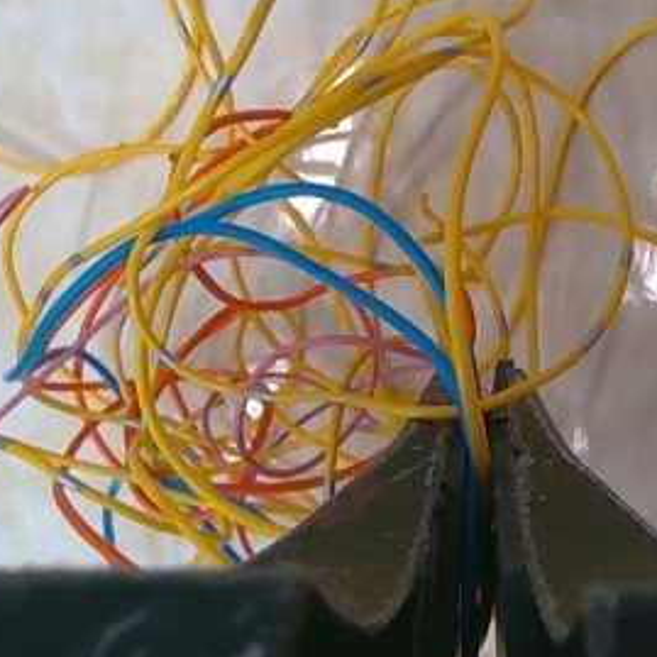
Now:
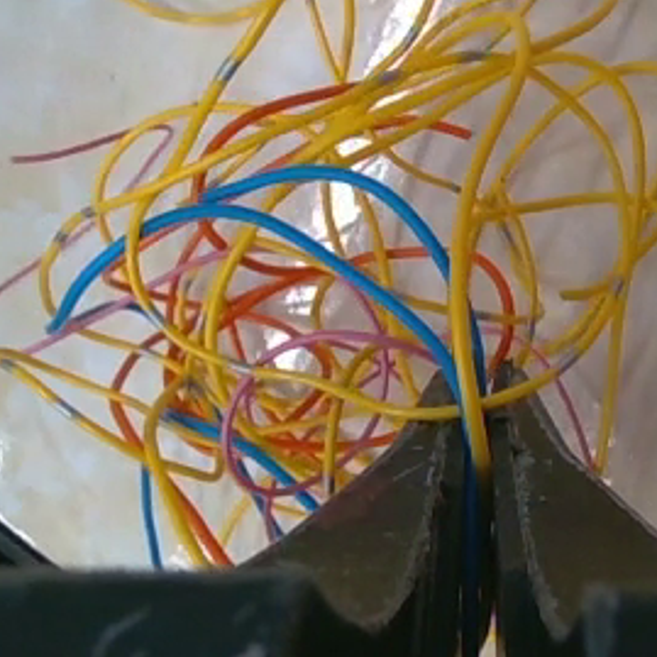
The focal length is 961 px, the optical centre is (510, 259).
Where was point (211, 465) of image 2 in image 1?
hidden
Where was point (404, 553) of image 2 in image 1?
on the gripper
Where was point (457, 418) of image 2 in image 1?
on the gripper
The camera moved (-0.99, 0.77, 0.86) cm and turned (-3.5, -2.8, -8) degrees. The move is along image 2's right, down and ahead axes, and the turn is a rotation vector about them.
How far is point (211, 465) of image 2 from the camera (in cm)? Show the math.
In image 1: hidden, so can't triangulate
Depth ≈ 21.5 cm
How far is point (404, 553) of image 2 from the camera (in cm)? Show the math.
In image 1: it moves with the camera, so can't triangulate
Depth ≈ 7.9 cm
